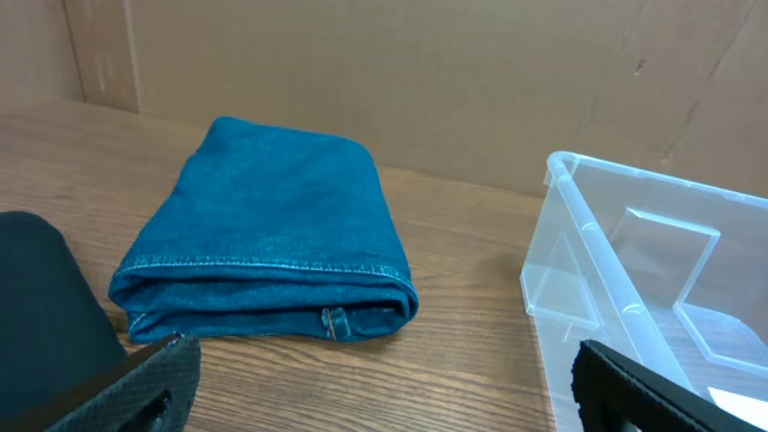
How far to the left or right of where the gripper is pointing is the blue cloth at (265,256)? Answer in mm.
86 mm left

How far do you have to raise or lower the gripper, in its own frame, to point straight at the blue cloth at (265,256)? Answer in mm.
76 mm down

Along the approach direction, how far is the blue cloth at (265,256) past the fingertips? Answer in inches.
roughly 6.6 in

